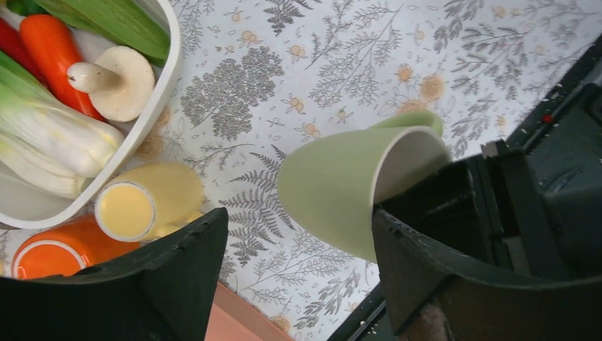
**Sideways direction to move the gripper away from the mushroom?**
Right.

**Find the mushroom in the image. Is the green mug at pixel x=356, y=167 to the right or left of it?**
Right.

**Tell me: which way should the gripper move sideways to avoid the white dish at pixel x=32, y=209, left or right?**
Right.

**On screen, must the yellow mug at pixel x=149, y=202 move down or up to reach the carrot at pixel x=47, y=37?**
Up.

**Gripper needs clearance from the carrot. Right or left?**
Right.

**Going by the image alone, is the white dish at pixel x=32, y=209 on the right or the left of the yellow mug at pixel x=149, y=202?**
Left.

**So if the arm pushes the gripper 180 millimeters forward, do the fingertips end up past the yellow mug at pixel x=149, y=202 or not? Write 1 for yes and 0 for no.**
1

